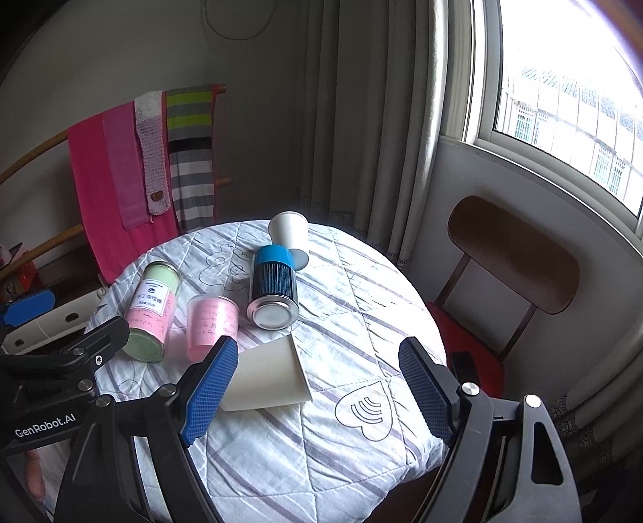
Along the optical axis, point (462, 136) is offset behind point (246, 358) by 0.408 m.
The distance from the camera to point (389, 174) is 0.814 m.
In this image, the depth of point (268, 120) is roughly 1.273 m.
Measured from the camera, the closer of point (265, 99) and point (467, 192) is point (467, 192).
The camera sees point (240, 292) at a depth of 0.372 m.
